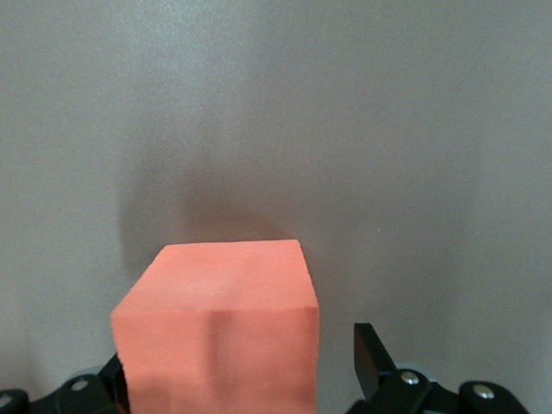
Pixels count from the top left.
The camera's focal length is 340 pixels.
- Wrist image vertical direction from the gripper axis for the orange block at (216,328): up
- the orange block at (216,328) offset from gripper (L/R): left by 8 millimeters
